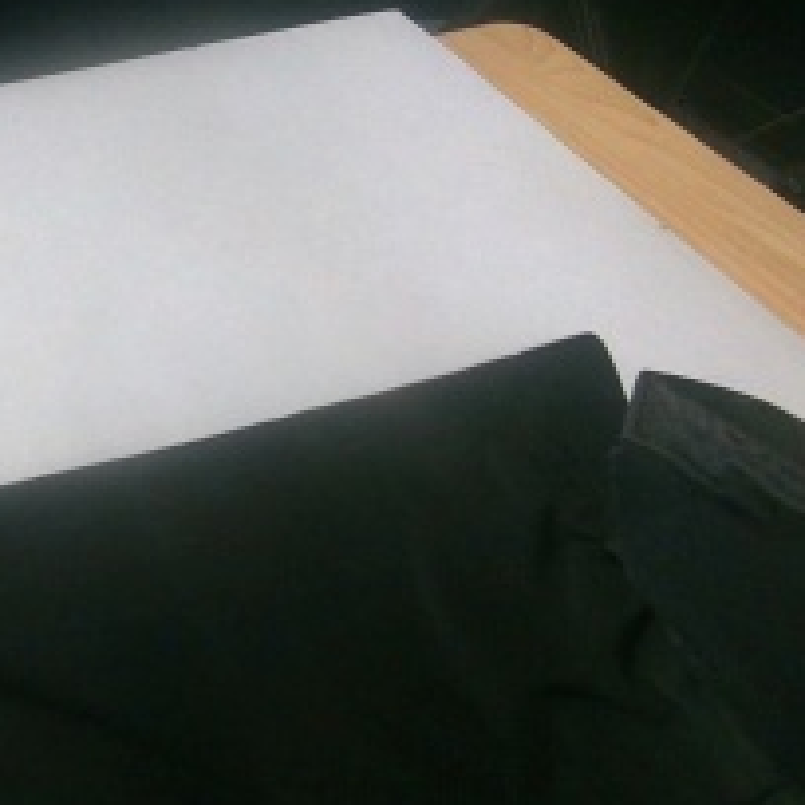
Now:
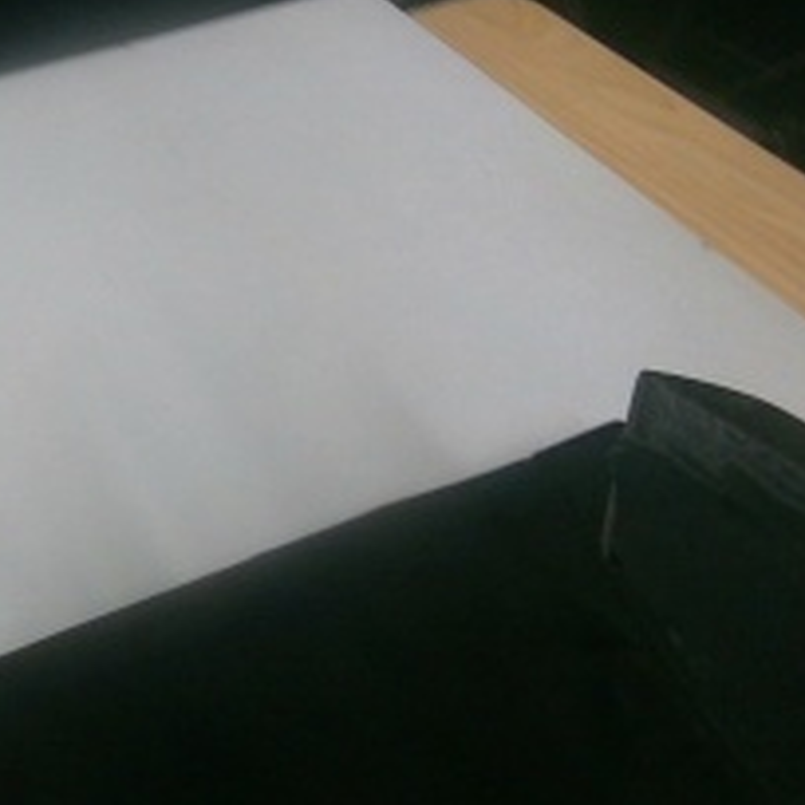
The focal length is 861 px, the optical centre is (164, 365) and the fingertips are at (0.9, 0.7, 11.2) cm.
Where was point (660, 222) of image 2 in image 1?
[630, 211]
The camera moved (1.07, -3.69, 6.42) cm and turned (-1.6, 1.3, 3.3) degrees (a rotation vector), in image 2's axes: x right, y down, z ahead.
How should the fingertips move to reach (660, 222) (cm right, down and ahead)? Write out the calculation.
In image 1: (630, 211)
Lens distortion: small
Corrected for the turn = (630, 211) rotated by (1.6, -1.3, -3.3) degrees = (597, 162)
Shift in x = 597 − 660 = -63 px
Pixels from centre = 597 − 164 = 433 px
Depth = (focal length × move right − pixels from centre × move ahead) / shift = (861 × 1.07 − 433 × 6.42) / (-63) = (921.27 − 2779.86) / (-63) = -1858.59 / (-63) = 29.5 cm
Right of the camera ≈ 17.2 cm
Down from the camera ≈ -4.9 cm
Offset = (right, down, depth) − fingertips = (17.2, -4.9, 29.5) − (0.9, 0.7, 11.2) = (16.3, -5.6, 18.3) cm
Is that point where the fingertips would close? no
